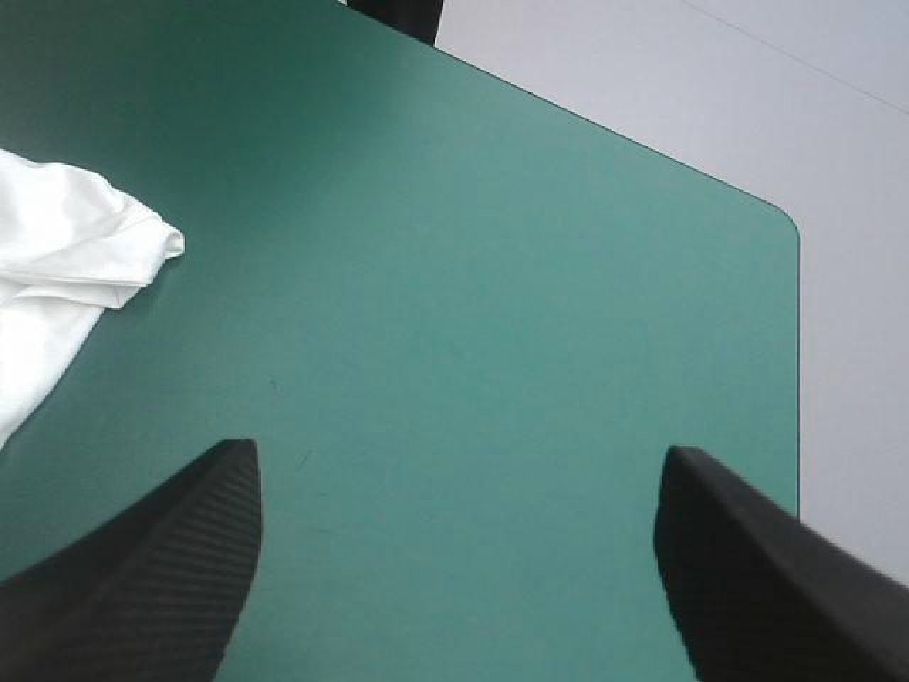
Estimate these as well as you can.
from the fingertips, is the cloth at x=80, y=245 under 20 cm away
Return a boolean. False
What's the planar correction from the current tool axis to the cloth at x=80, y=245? Left: 23.1 cm, then down: 4.4 cm
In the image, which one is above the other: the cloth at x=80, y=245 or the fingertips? The cloth at x=80, y=245
